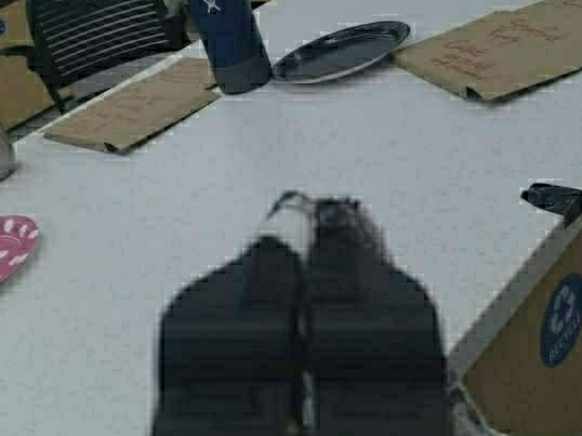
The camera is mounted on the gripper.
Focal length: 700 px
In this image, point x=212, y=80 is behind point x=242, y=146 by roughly twenty-two centimetres.
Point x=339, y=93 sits ninety centimetres from the camera.
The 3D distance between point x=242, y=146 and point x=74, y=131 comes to thirty-three centimetres.
